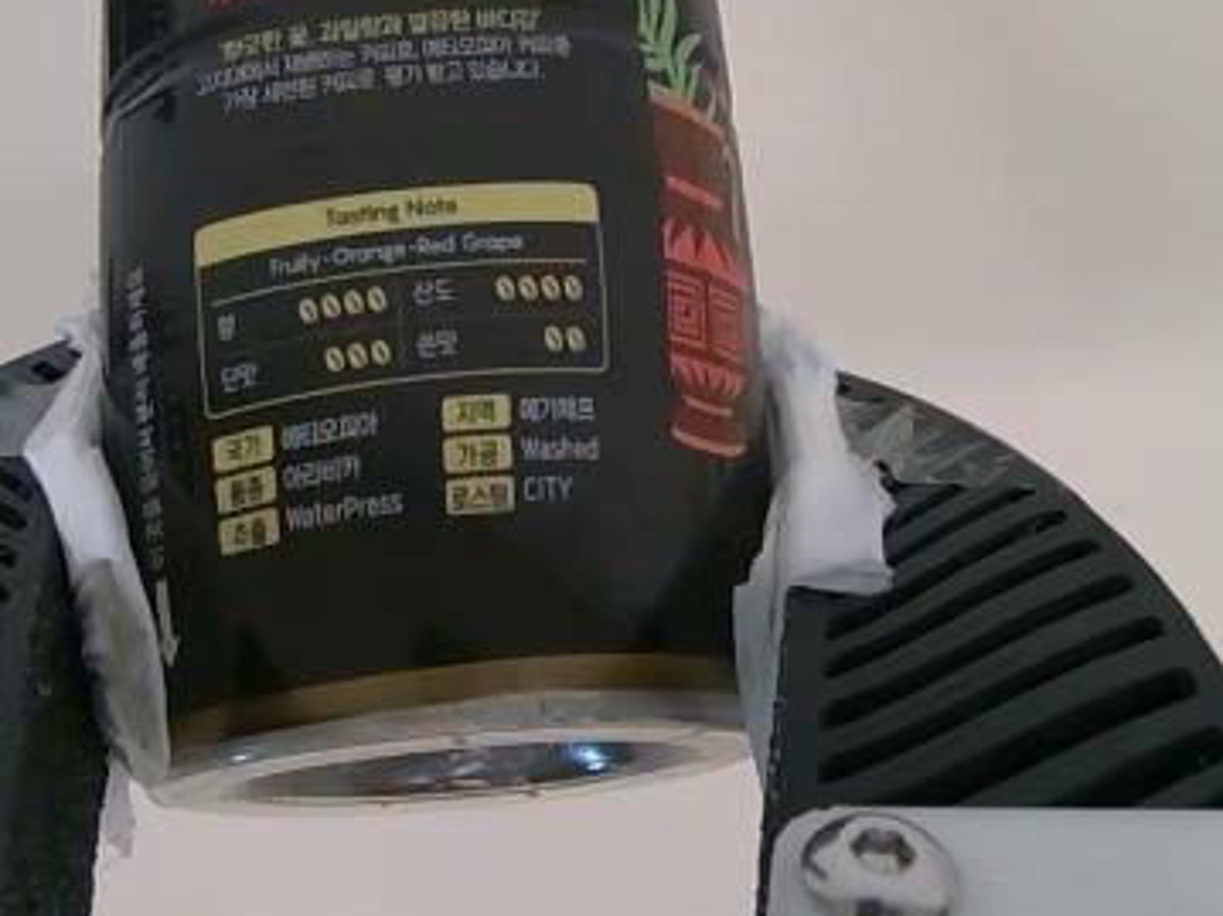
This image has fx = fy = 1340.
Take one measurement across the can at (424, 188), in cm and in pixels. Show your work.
True size ≈ 5.2 cm
Edge pixels: (102, 214), (737, 164)
Apparent size = √((737 - 102)² + (214 - 164)²) = 637 px
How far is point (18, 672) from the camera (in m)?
0.083
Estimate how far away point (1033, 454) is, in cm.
25.6
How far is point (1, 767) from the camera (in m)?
0.076
